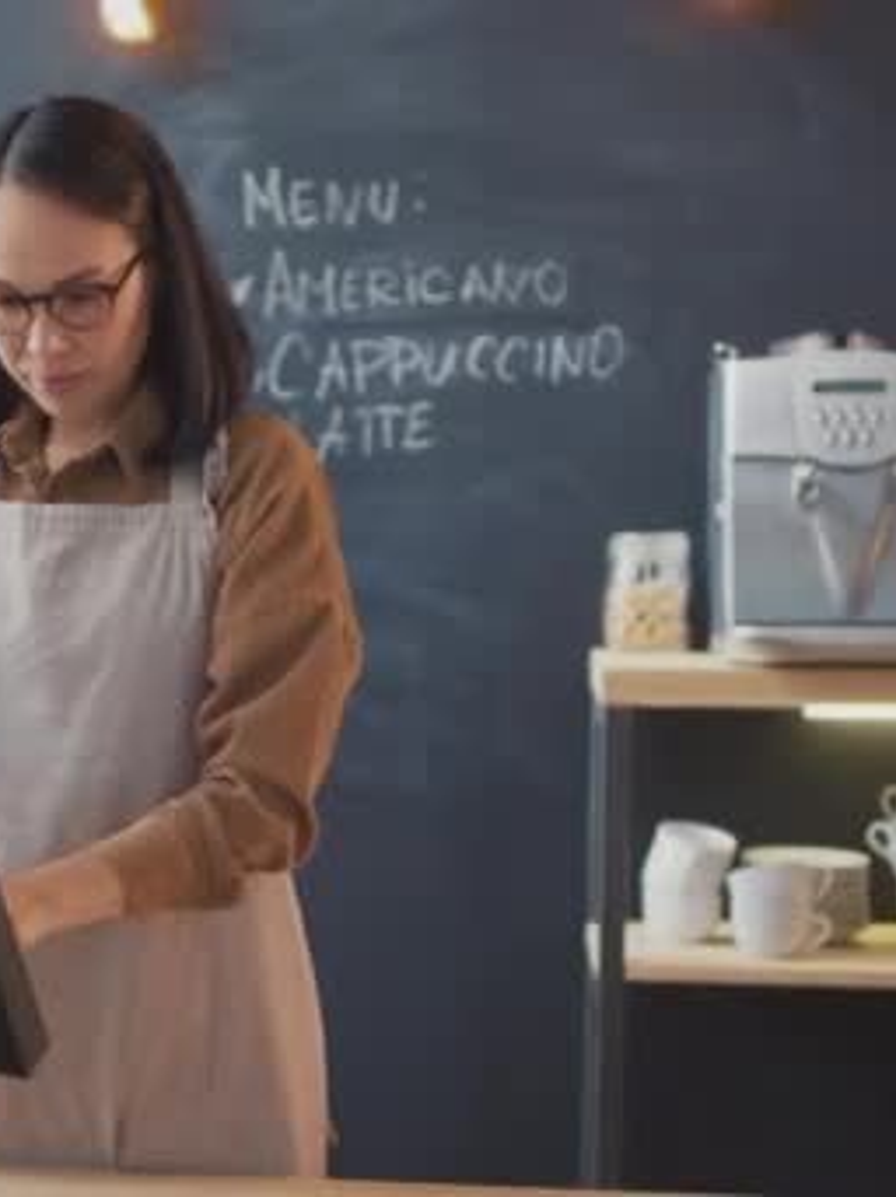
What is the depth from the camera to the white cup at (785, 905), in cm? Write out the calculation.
Edge pixels: (729, 919), (830, 920)
Physical span across the view ≈ 12.9 cm
Span in pixels = sqrt((830 - 729)^2 + (920 - 919)^2) = 101 px
Focal length ≈ 2440 px
Distance from the camera = focal length * physical span / span in pixels = 2440 * 12.9 / 101 = 311.6 cm
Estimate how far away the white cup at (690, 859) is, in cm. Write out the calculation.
Edge pixels: (645, 855), (736, 855)
Physical span across the view ≈ 12.0 cm
Span in pixels = 736 - 645 = 91 px
Distance from the camera = focal length * physical span / span in pixels = 2440 * 12.0 / 91 = 321.8 cm
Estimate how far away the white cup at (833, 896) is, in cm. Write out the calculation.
Edge pixels: (751, 845), (853, 942)
Physical span across the view ≈ 18.4 cm
Span in pixels = sqrt((853 - 751)^2 + (942 - 845)^2) = 141 px
Distance from the camera = focal length * physical span / span in pixels = 2440 * 18.4 / 141 = 318.4 cm
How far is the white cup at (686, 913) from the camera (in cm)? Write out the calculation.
Edge pixels: (641, 912), (722, 912)
Physical span across the view ≈ 10.6 cm
Span in pixels = 722 - 641 = 81 px
Distance from the camera = focal length * physical span / span in pixels = 2440 * 10.6 / 81 = 319.3 cm
